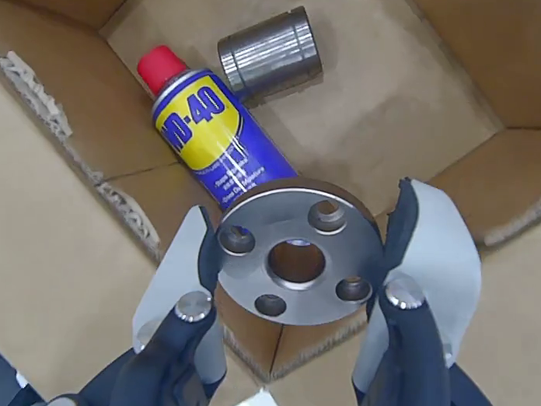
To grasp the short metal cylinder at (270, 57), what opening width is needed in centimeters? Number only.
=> 7.3
